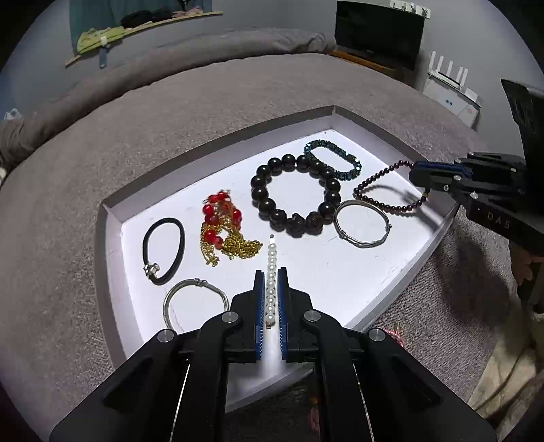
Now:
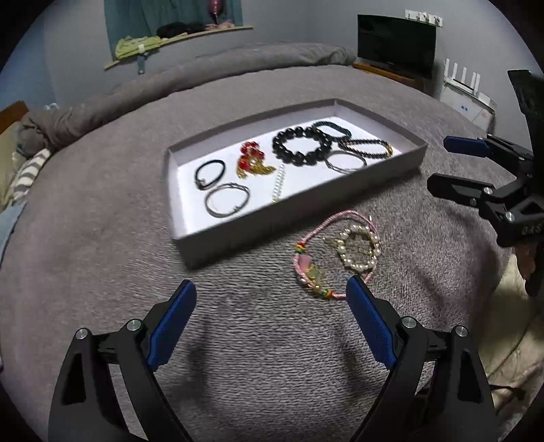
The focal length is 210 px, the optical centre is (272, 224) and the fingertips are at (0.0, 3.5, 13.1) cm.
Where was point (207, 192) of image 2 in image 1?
[164, 292]
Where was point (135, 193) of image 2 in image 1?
[74, 268]
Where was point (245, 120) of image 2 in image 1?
[209, 147]
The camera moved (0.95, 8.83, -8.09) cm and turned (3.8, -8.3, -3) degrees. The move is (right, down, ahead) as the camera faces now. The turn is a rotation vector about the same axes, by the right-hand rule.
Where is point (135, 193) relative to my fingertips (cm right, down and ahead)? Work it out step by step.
Same point in image 1: (74, 268)
Lens distortion: too large to triangulate
Depth by eye ~ 24.3 cm
Right of the camera ~ -18.8 cm
Down from the camera ~ -4.3 cm
From the fingertips = (right, down, depth) - fingertips = (-18.8, -4.3, 24.3) - (0.0, 3.5, 13.1) = (-18.8, -7.8, 11.2) cm
Would closing now pinch that exact spot? no
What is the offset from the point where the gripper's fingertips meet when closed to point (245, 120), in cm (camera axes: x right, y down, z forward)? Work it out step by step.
Same point in image 1: (209, 147)
Lens distortion: too large to triangulate
Depth by eye ~ 27.7 cm
Right of the camera ~ -3.8 cm
Down from the camera ~ -15.1 cm
From the fingertips = (right, down, depth) - fingertips = (-3.8, -15.1, 27.7) - (0.0, 3.5, 13.1) = (-3.8, -18.6, 14.6) cm
Would closing now pinch that exact spot? no
